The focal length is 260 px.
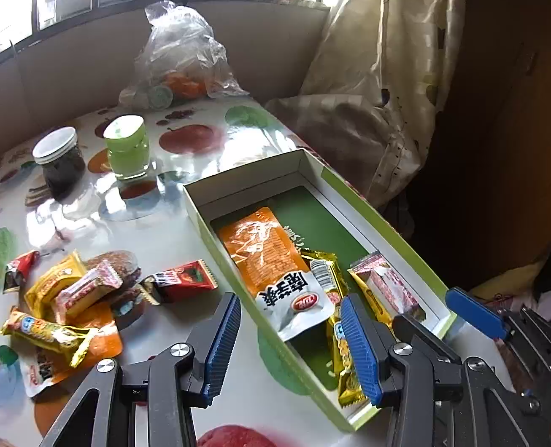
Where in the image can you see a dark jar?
[60,161]

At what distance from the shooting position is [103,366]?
64 mm

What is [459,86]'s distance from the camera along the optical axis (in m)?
0.555

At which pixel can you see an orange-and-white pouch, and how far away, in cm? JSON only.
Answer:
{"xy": [273, 263], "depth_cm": 21.4}

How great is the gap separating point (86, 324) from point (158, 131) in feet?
0.996

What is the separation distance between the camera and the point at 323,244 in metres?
0.252

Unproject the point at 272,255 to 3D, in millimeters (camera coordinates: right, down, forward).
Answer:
(-2, 27, 219)

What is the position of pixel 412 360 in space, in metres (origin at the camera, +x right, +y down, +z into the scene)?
(0.043, 0.043, 0.065)

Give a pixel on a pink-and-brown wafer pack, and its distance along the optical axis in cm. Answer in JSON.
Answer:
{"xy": [382, 284], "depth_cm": 18.7}

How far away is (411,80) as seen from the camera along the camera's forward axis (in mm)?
477

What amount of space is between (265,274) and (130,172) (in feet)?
0.687

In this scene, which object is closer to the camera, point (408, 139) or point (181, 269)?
point (181, 269)

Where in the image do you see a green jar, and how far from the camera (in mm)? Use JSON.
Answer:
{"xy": [126, 147], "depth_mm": 252}

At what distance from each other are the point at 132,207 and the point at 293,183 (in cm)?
18.7

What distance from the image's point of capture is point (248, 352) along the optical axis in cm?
17.9

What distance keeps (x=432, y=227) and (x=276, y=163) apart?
0.817 meters

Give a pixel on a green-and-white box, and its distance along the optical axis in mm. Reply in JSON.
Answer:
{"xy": [389, 232], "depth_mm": 234}

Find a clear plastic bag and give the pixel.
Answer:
[181, 60]

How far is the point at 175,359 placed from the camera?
7.1cm

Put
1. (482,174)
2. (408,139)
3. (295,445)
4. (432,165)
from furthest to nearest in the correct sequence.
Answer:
(432,165) > (482,174) > (408,139) > (295,445)

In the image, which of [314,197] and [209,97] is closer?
[314,197]

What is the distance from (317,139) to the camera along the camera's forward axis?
59.7cm

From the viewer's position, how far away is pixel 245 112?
1.366 ft
